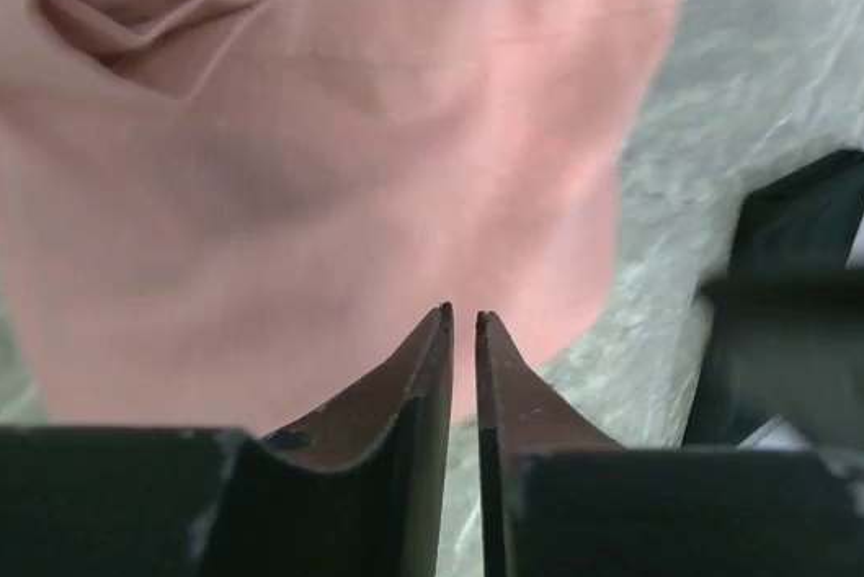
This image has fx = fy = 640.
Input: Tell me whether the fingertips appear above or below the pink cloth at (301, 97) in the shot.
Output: Below
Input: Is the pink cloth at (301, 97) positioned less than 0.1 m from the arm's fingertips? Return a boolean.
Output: True
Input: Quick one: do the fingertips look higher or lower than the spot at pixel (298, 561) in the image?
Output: Higher
